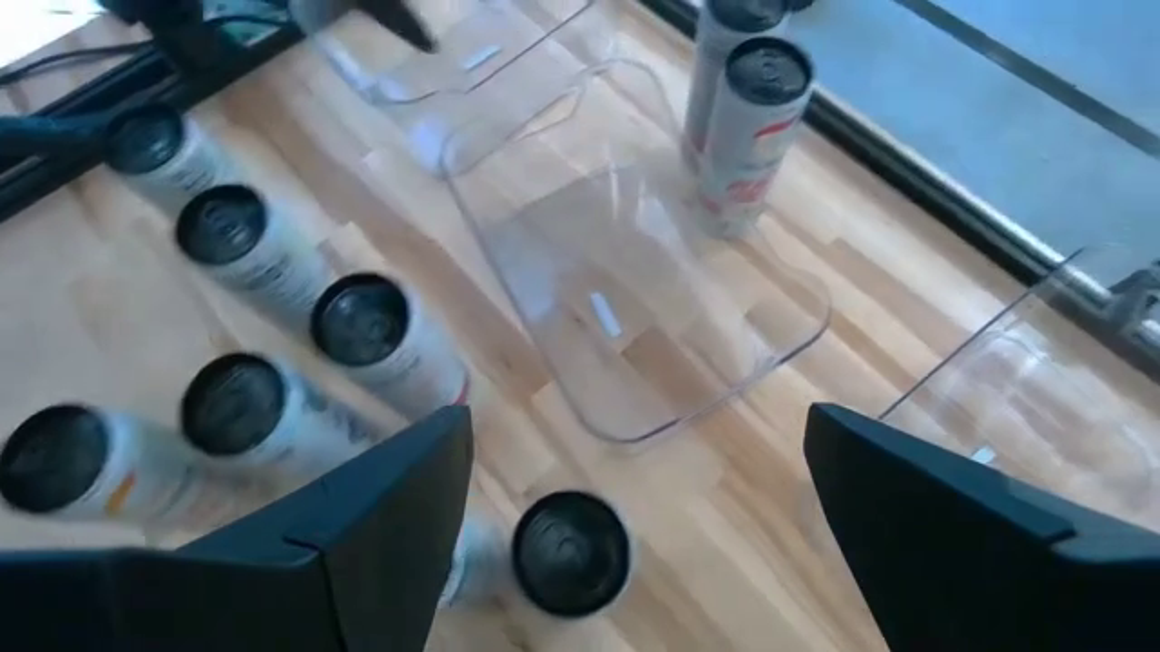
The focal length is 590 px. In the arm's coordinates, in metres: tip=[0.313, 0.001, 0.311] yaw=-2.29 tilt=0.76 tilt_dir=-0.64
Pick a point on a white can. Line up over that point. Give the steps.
White can: pixel (95, 464)
Spot straight below the gripper: (639, 531)
Offset right in the image ≈ -0.262 m
Offset up in the image ≈ 0.020 m
Image right, in the arm's axes = (cos(yaw), sin(yaw)) = (cos(-2.29), sin(-2.29)) = (-0.659, -0.752)
Image up, in the arm's axes = (-sin(yaw), cos(yaw)) = (0.752, -0.659)
Move = offset right · image right + offset up · image up = -0.262 · (-0.659, -0.752) + 0.020 · (0.752, -0.659) = (0.188, 0.184) m
Target = tip + move = (0.313, 0.001) + (0.188, 0.184) = (0.501, 0.185) m
Length of the move = √(0.188² + 0.184²) = 0.263 m
Lined up to begin with (within 0.02 m)? 0.263 ≥ 0.02, so no
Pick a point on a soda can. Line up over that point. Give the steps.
Soda can: pixel (376, 334)
Spot straight below the gripper: (639, 531)
Offset right in the image ≈ -0.134 m
Offset up in the image ≈ 0.088 m
Image right, in the arm's axes = (cos(yaw), sin(yaw)) = (cos(-2.29), sin(-2.29)) = (-0.659, -0.752)
Image up, in the arm's axes = (-sin(yaw), cos(yaw)) = (0.752, -0.659)
Move = offset right · image right + offset up · image up = -0.134 · (-0.659, -0.752) + 0.088 · (0.752, -0.659) = (0.154, 0.043) m
Target = tip + move = (0.313, 0.001) + (0.154, 0.043) = (0.467, 0.044) m
Length of the move = √(0.154² + 0.043²) = 0.160 m
Lined up to begin with (within 0.02 m)? 0.160 ≥ 0.02, so no
